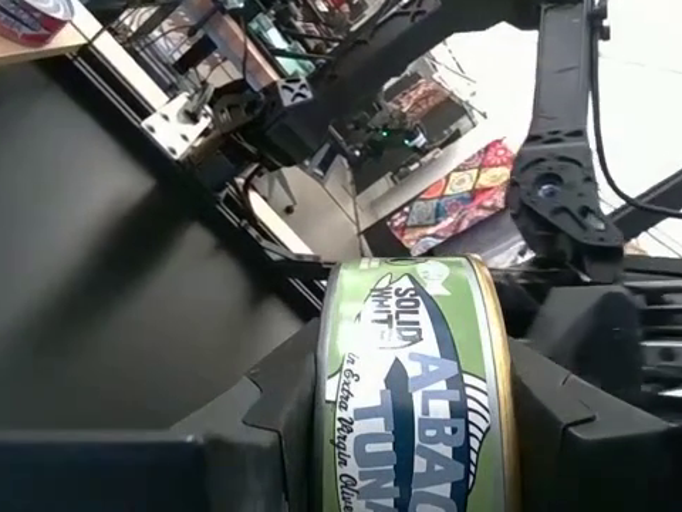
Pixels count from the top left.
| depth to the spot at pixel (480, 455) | 7.2 centimetres. |
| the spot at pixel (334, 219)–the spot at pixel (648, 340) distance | 359.6 centimetres. |
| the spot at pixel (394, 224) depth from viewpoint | 388.3 centimetres. |
